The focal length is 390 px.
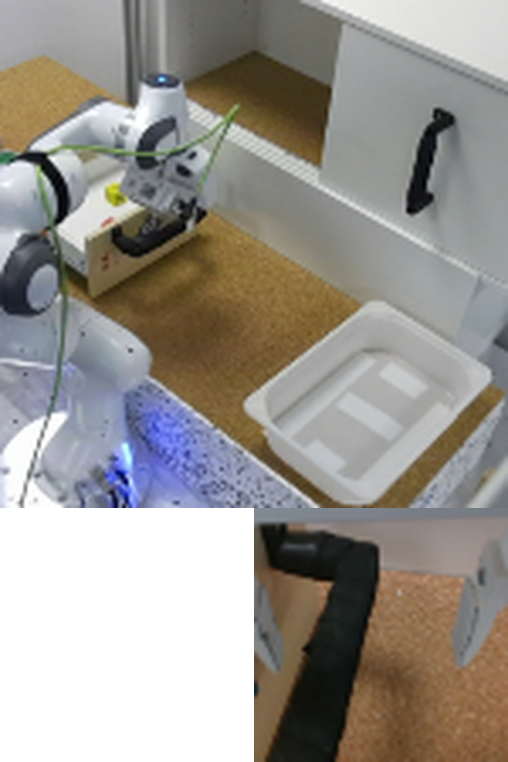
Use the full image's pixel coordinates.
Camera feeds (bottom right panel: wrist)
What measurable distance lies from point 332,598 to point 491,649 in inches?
9.20

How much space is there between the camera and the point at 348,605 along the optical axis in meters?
0.224

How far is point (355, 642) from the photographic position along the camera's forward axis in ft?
0.698

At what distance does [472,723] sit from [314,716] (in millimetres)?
215

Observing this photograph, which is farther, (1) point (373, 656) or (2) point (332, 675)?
(1) point (373, 656)

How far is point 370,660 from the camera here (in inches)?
15.67

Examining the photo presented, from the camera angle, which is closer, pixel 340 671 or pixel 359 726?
pixel 340 671

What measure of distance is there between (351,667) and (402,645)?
0.688ft

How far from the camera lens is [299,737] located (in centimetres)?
17.2

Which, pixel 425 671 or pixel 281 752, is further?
pixel 425 671

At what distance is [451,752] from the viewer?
338mm

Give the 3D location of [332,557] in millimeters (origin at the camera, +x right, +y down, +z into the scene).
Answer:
(-31, -50, 253)

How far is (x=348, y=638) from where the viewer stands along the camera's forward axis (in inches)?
8.31

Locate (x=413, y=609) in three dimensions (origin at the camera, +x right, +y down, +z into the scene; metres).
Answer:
(0.038, -0.030, 0.444)

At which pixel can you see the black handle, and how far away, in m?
[329, 664], 0.199 m

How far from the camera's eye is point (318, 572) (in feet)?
0.854

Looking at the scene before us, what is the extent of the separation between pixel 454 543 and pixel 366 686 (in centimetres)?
24.8

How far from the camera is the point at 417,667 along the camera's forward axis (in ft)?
1.291
